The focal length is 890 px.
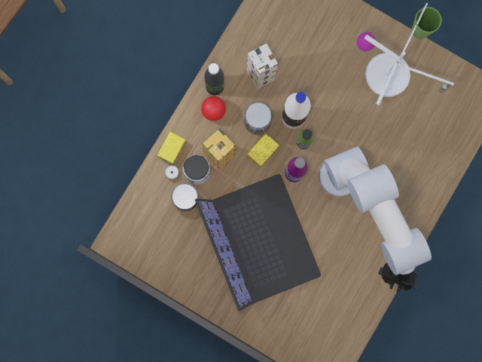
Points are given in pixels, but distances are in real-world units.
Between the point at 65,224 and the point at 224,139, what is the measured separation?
1.258 meters

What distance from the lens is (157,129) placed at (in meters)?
3.697

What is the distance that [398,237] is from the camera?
239.2 centimetres

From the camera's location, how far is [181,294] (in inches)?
108.66

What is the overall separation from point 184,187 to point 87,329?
1.106m

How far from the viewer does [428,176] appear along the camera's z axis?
110.83 inches

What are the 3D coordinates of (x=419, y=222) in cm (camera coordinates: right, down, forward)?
(56.2, 12.9, 279.7)

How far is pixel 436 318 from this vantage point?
11.867 feet

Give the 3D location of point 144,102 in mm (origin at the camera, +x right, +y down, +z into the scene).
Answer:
(-405, -329, 3710)

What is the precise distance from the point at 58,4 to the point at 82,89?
36.0 cm

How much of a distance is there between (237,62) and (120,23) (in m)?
1.065

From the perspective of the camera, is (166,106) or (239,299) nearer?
(239,299)

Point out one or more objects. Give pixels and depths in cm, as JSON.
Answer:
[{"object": "box", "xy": [261, 65], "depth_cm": 263.7}]

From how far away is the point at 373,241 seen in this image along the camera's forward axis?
2788mm

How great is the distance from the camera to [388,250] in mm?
2409

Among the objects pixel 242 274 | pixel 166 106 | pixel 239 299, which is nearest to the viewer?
pixel 239 299

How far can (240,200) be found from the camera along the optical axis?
2.786 meters
